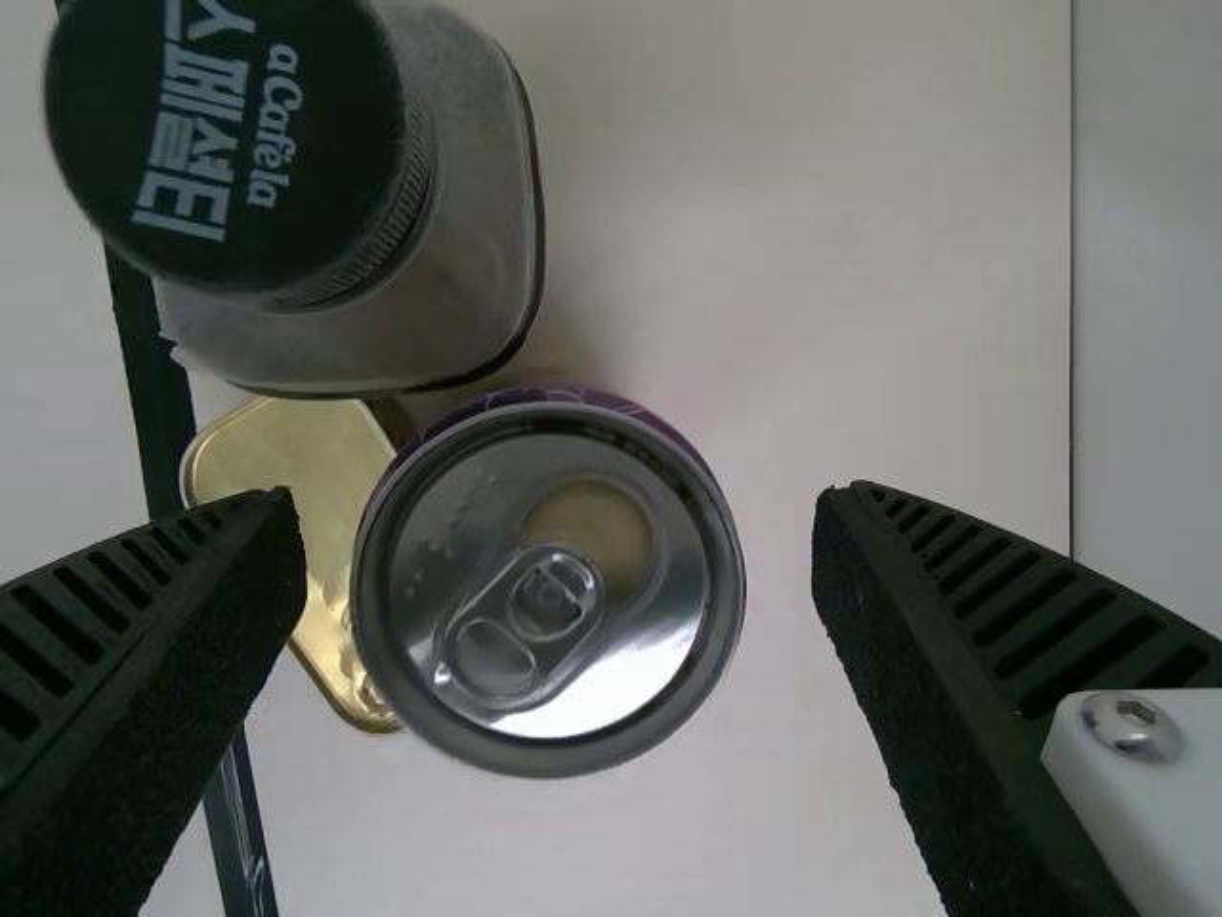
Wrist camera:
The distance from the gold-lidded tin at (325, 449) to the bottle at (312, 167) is 5.1 in.
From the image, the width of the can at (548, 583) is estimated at 2.1 in.
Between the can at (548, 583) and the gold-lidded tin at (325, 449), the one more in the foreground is the can.
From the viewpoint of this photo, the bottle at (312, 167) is 3.2 in away.
